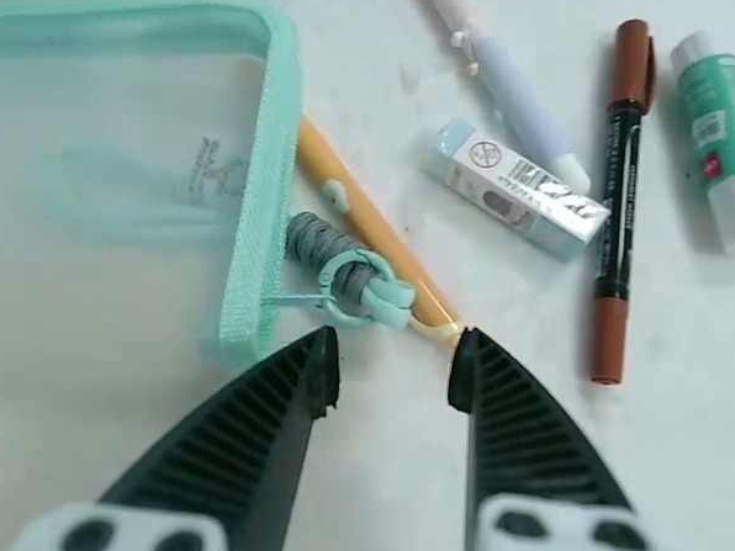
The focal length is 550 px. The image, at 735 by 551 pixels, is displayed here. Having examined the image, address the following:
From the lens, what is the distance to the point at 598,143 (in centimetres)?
20.5

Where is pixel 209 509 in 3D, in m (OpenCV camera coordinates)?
(-0.023, 0.034, 0.081)

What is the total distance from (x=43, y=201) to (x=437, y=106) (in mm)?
148

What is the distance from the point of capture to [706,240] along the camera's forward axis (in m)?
0.19

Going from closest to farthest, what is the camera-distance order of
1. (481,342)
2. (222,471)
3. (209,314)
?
(222,471)
(481,342)
(209,314)

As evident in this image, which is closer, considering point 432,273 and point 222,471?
point 222,471

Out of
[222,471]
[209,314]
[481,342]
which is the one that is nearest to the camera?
[222,471]

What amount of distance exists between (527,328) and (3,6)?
0.769 feet

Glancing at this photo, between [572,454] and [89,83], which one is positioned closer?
[572,454]

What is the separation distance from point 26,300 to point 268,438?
0.13 m

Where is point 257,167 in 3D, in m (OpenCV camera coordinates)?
(-0.034, -0.033, 0.171)

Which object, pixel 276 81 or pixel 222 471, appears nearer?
pixel 222 471

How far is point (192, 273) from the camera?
0.19m

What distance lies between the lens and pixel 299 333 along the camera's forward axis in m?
0.18

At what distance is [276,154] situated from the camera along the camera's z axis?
174 mm

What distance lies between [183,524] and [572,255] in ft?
0.49

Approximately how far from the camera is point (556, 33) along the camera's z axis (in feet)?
0.74

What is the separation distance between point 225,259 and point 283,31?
0.269ft

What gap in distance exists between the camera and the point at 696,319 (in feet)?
0.59

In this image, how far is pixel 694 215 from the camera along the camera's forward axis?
0.636 feet

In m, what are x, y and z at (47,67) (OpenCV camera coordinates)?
(-0.128, -0.083, 0.224)

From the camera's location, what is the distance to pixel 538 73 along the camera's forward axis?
217 millimetres

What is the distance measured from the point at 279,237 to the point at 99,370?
0.07 m
